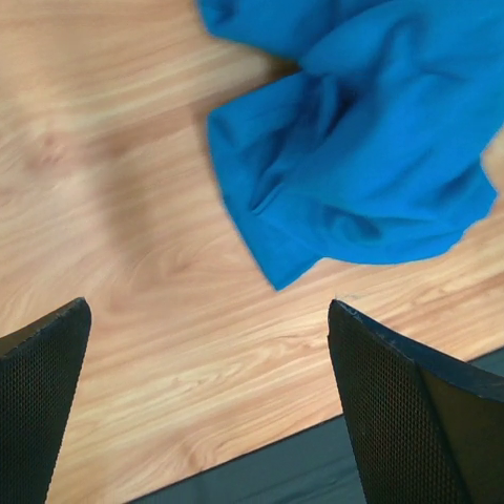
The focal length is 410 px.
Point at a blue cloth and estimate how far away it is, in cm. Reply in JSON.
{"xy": [347, 162], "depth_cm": 20.5}
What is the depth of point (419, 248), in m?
0.289
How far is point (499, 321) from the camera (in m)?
0.341
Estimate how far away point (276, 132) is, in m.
0.259
